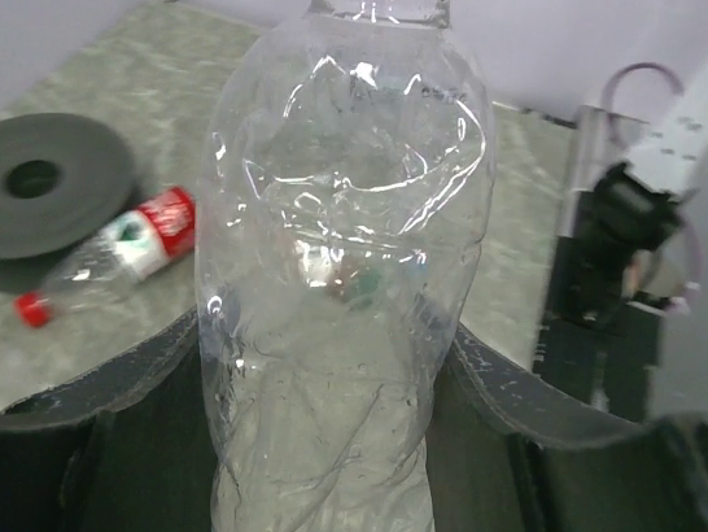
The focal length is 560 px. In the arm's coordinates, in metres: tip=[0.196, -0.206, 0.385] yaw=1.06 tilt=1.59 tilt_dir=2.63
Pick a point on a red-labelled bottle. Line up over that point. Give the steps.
Red-labelled bottle: at (147, 239)
Going straight down, the gripper lands at: (331, 305)
Offset right in the image ≈ -0.173 m
Offset up in the image ≈ 0.265 m
Image right, in the arm's axes = (cos(yaw), sin(yaw)) = (cos(1.06), sin(1.06)) = (0.489, 0.872)
Image up, in the arm's axes = (-sin(yaw), cos(yaw)) = (-0.872, 0.489)
Move = offset right · image right + offset up · image up = -0.173 · (0.489, 0.872) + 0.265 · (-0.872, 0.489) = (-0.316, -0.021) m
Target = tip + move = (0.196, -0.206) + (-0.316, -0.021) = (-0.120, -0.227) m
Length of the move = √((-0.316)² + (-0.021)²) = 0.317 m
Lined up before moving (within 0.02 m)? 0.317 ≥ 0.02, so no
